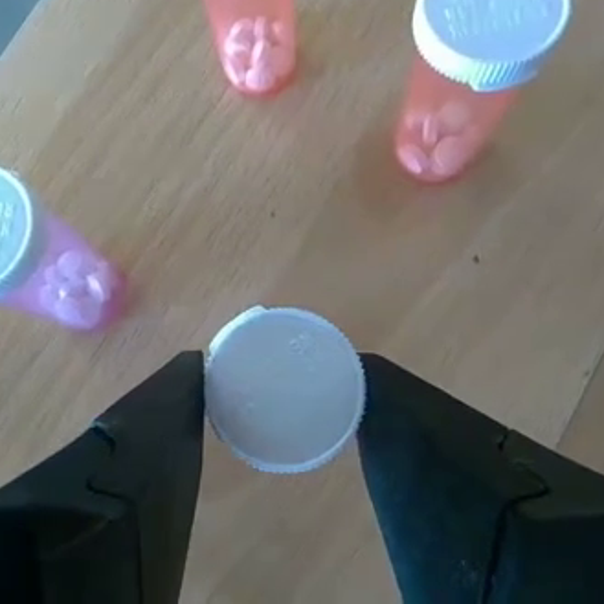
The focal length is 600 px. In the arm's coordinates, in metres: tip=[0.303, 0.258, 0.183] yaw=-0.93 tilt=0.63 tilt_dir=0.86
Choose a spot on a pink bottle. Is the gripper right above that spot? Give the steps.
Pink bottle: pixel (491, 17)
Spot straight below the gripper: (290, 382)
Offset right in the picture ≈ 0.039 m
Offset up in the picture ≈ 0.064 m
Picture right, in the arm's axes = (cos(yaw), sin(yaw)) = (cos(-0.93), sin(-0.93)) = (0.598, -0.802)
Picture up, in the arm's axes = (-sin(yaw), cos(yaw)) = (0.802, 0.598)
Move = offset right * picture right + offset up * picture up = 0.039 * (0.598, -0.802) + 0.064 * (0.802, 0.598) = (0.075, 0.007) m
Goal = tip + move = (0.303, 0.258) + (0.075, 0.007) = (0.378, 0.265) m
Length of the move = sqrt(0.075^2 + 0.007^2) = 0.075 m
Lined up (within 0.02 m)? 0.075 >= 0.02, so no
